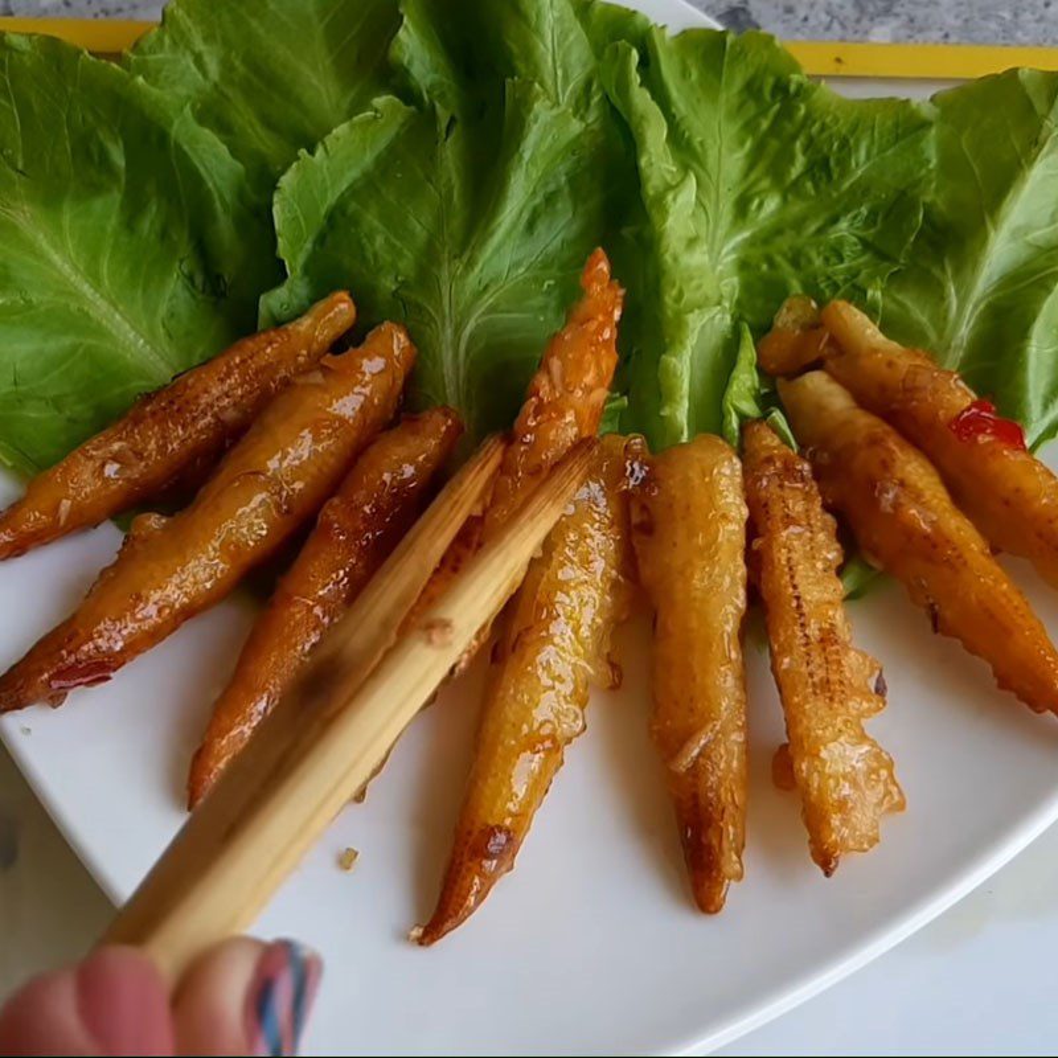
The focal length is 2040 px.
Comparing the caramelized baby corn piece near (541, 685) and the red chili piece near (987, 426), the one that measures more along its longest axis is the caramelized baby corn piece.
Measured from the camera, the farther of the caramelized baby corn piece near (541, 685) and the bamboo chopsticks is the caramelized baby corn piece.
The estimated width of the red chili piece near (987, 426) is 7 millimeters.
Going straight from the bamboo chopsticks near (335, 724) to the green lettuce leaf near (750, 204) covers 204 millimeters.
